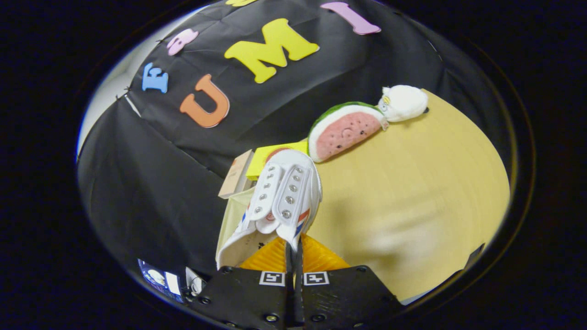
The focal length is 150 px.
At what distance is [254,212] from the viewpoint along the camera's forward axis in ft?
0.415

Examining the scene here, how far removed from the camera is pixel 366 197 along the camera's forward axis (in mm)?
360

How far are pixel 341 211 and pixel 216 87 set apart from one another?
809mm

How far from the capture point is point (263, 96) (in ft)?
1.972

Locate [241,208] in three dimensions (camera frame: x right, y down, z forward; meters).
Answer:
(-0.186, 0.151, 0.452)

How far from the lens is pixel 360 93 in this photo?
57.3 cm

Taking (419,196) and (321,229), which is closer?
(419,196)

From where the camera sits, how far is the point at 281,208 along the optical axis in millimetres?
128

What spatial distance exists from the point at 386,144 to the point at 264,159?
465 mm

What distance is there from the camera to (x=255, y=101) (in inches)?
24.39

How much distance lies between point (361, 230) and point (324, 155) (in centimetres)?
31.3

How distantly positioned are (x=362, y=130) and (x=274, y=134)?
0.473 meters

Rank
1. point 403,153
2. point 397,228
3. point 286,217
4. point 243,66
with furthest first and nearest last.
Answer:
point 243,66, point 403,153, point 397,228, point 286,217

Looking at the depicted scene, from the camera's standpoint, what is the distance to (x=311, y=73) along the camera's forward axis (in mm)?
514

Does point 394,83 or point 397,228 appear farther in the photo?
point 394,83

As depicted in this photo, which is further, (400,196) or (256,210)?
(400,196)

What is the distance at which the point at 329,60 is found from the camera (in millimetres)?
453

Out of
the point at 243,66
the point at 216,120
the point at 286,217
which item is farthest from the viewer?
the point at 216,120

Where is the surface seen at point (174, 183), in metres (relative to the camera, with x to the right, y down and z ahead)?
(-0.798, 0.110, 0.699)

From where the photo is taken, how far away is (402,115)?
1.194ft

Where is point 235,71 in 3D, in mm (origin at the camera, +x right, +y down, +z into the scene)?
(-290, -515, 488)

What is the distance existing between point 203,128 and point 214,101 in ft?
0.663

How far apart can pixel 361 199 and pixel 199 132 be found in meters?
0.907
